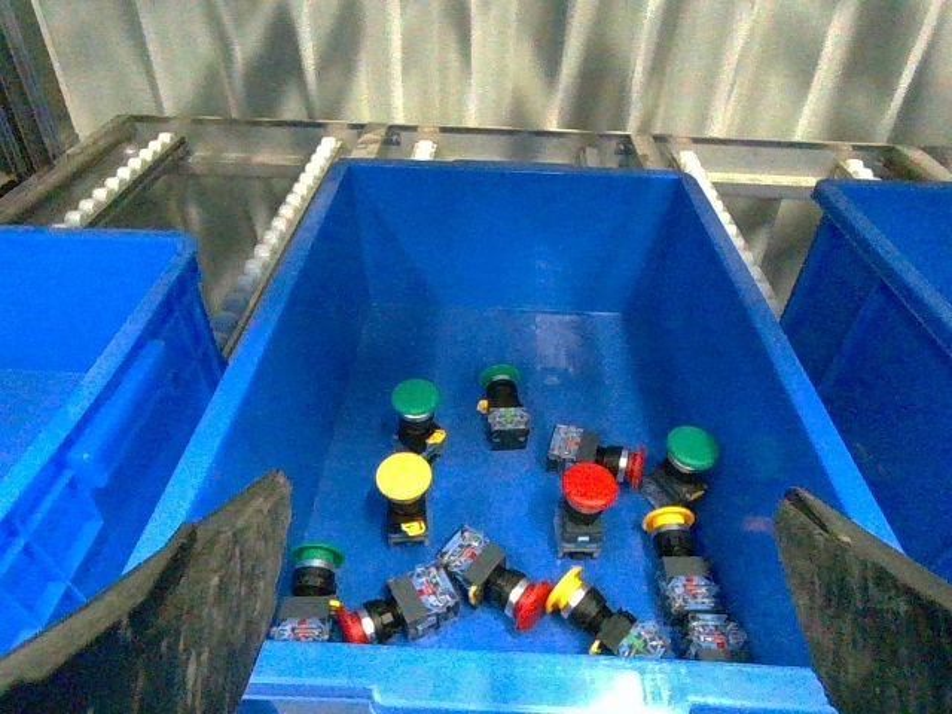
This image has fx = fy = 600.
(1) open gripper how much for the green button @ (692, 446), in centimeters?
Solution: It's about 3.9cm across.
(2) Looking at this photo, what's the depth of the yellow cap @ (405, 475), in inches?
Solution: 17.0in or so.
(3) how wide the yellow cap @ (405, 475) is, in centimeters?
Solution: 4.0cm wide.
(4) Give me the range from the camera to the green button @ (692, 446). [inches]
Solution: Looks like 17.5in.
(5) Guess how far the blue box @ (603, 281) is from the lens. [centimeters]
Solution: That's 66.5cm.
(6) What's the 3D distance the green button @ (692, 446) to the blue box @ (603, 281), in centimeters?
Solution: About 27.0cm.
